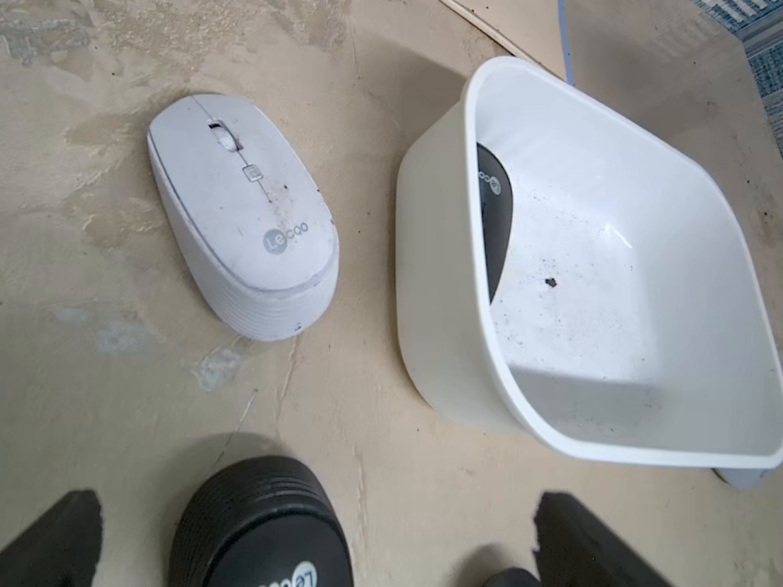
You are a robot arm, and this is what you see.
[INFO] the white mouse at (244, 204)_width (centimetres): 5.6
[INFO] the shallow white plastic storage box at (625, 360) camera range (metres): 0.308
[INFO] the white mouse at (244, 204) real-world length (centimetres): 9.7
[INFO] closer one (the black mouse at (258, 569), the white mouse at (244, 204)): black mouse
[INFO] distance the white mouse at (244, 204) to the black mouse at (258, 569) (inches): 4.3
